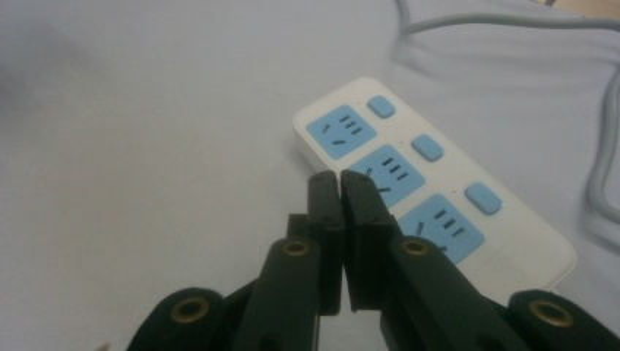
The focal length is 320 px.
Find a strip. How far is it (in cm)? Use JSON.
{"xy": [439, 179], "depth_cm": 17.9}
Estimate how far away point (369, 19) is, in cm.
30.7
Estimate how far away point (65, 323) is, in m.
0.184
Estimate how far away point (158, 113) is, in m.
0.265
